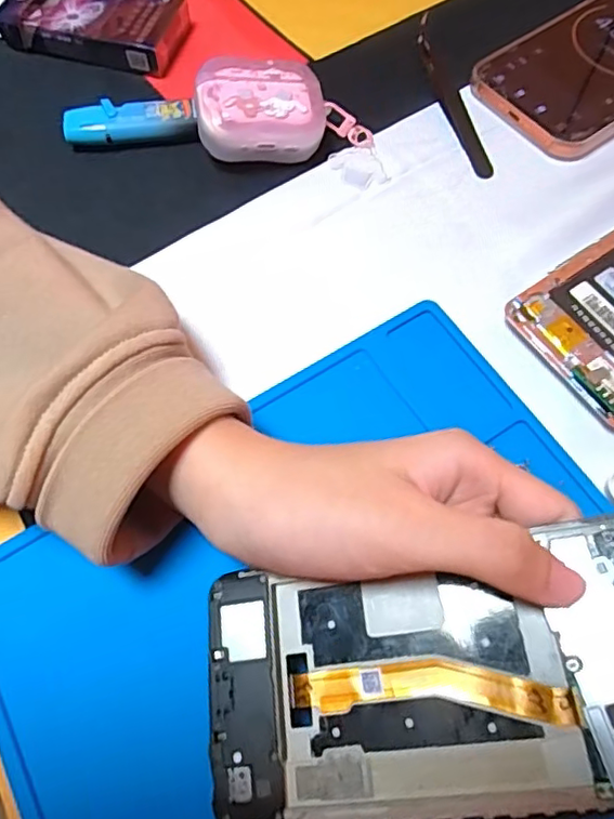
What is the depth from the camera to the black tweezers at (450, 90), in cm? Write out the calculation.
Opposite edges: (419, 22), (486, 179)
Actual size parallel to the image plane ≈ 9.9 cm
Size in the image = √((486 - 419)² + (179 - 22)²) = 171 px
Focal length ≈ 620 px
Distance = focal length × actual size / size in the image = 620 × 9.9 / 171 = 35.9 cm
